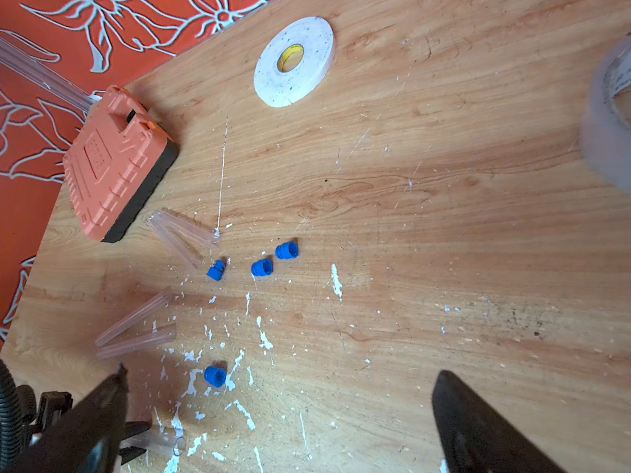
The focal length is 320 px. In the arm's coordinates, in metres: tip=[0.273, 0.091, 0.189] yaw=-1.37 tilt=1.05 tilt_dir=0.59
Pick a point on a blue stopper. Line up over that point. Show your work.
Blue stopper: pixel (286, 252)
Going straight down, the gripper lands at: (417, 386)
Offset right in the picture ≈ -0.102 m
Offset up in the picture ≈ 0.109 m
Picture right, in the arm's axes = (cos(yaw), sin(yaw)) = (cos(-1.37), sin(-1.37)) = (0.199, -0.980)
Picture up, in the arm's axes = (-sin(yaw), cos(yaw)) = (0.980, 0.199)
Move = offset right · picture right + offset up · picture up = -0.102 · (0.199, -0.980) + 0.109 · (0.980, 0.199) = (0.087, 0.122) m
New position = tip + move = (0.273, 0.091) + (0.087, 0.122) = (0.360, 0.213) m
Distance to move = √(0.087² + 0.122²) = 0.150 m
Lined up before the move (within 0.02 m)? 0.150 ≥ 0.02, so no
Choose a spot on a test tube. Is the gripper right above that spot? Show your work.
Test tube: pixel (164, 297)
Going straight down, the gripper lands at: (417, 386)
Offset right in the picture ≈ -0.290 m
Offset up in the picture ≈ 0.089 m
Picture right, in the arm's axes = (cos(yaw), sin(yaw)) = (cos(-1.37), sin(-1.37)) = (0.199, -0.980)
Picture up, in the arm's axes = (-sin(yaw), cos(yaw)) = (0.980, 0.199)
Move = offset right · picture right + offset up · picture up = -0.290 · (0.199, -0.980) + 0.089 · (0.980, 0.199) = (0.030, 0.302) m
New position = tip + move = (0.273, 0.091) + (0.030, 0.302) = (0.303, 0.393) m
Distance to move = √(0.030² + 0.302²) = 0.303 m
Lined up (within 0.02 m)? 0.303 ≥ 0.02, so no
